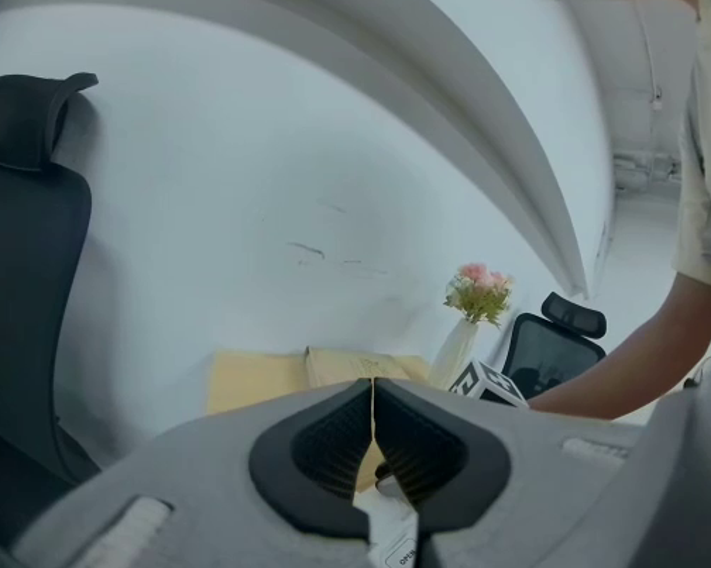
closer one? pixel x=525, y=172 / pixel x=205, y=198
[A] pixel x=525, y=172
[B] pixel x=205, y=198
B
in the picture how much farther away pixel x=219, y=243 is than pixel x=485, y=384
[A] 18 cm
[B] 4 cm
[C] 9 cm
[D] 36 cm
A
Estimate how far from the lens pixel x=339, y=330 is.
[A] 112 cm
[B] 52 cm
B
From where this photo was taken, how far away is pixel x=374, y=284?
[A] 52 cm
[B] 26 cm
A
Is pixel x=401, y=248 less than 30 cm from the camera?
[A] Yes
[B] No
B
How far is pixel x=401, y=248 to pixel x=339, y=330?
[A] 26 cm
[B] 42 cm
A
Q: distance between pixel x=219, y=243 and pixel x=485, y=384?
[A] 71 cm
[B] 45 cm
B
